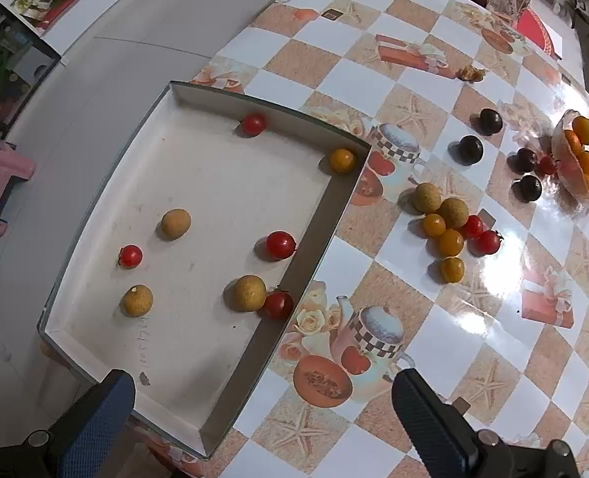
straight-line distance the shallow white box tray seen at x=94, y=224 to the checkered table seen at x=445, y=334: 34.7 cm
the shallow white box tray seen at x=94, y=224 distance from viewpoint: 25.8 cm
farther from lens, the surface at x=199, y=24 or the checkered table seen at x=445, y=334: the surface at x=199, y=24
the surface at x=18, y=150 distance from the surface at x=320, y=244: 161.8 cm
